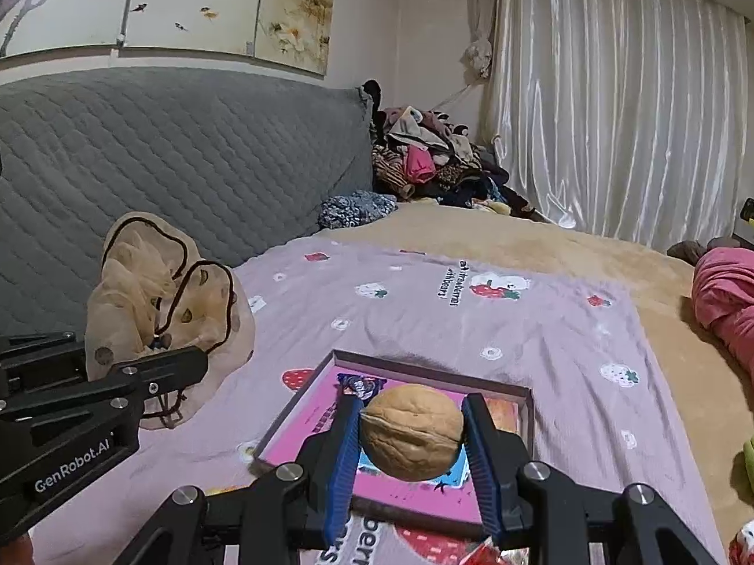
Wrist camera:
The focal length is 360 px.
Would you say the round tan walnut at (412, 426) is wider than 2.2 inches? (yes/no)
No.
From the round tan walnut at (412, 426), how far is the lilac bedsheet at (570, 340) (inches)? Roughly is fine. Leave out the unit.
24
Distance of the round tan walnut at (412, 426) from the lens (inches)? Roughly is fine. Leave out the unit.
4
